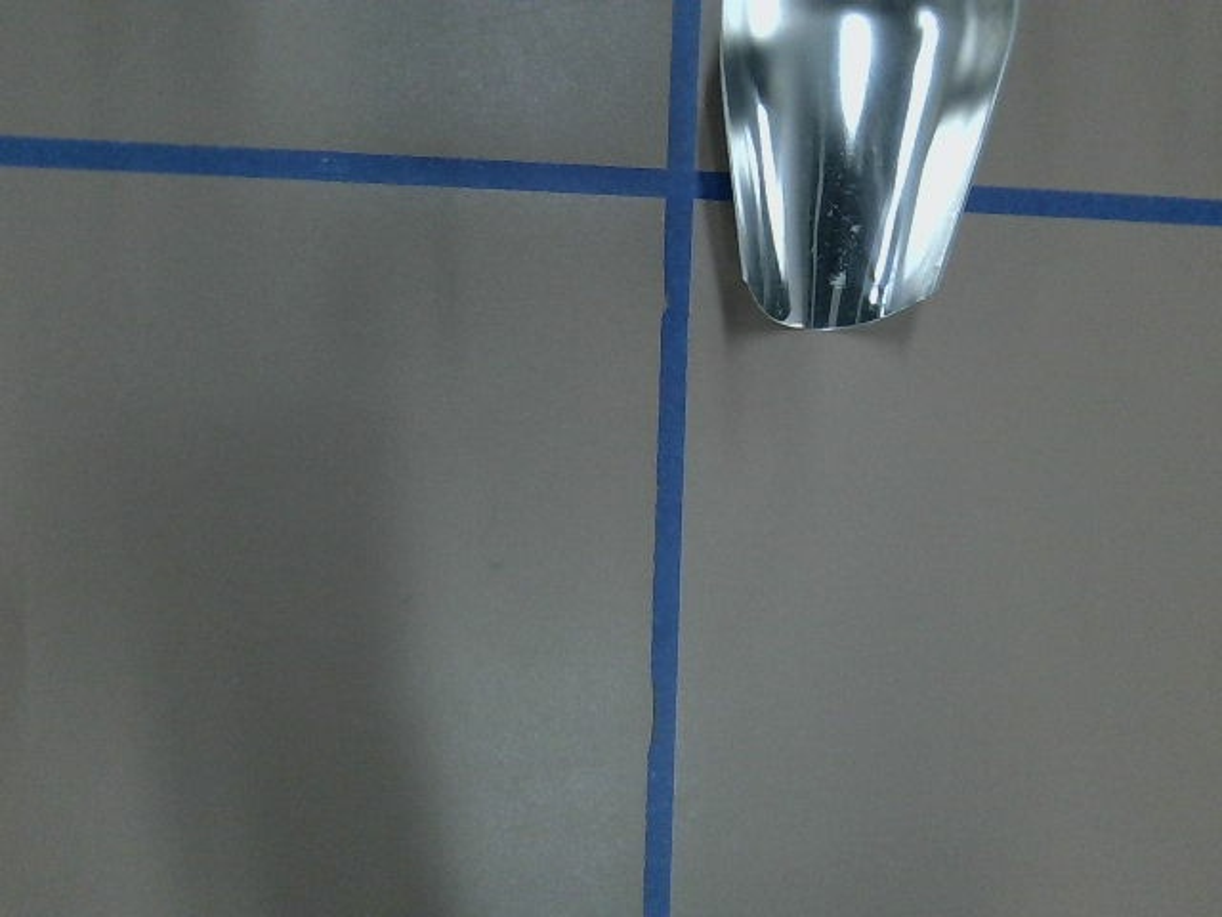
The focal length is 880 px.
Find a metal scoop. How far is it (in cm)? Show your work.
Pixel: (860, 180)
Edges: (732, 164), (974, 164)
Size in the image = 974 - 732 = 242 px
Physical size ≈ 8.1 cm
Depth = focal length * physical size / size in the image = 880 * 8.1 / 242 = 29.5 cm
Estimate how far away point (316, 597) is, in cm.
31.1
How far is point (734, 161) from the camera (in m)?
0.302
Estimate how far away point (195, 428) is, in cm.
30.3
